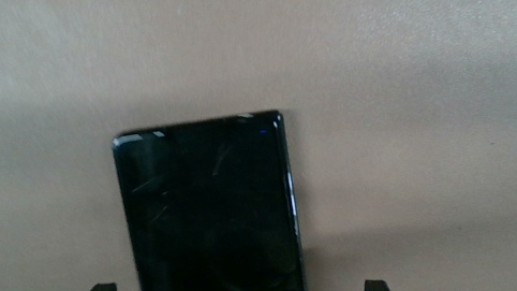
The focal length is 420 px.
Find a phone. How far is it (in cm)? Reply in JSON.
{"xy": [207, 192], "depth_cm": 17.3}
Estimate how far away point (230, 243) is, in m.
0.18
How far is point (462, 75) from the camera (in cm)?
17.5
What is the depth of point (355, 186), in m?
0.18
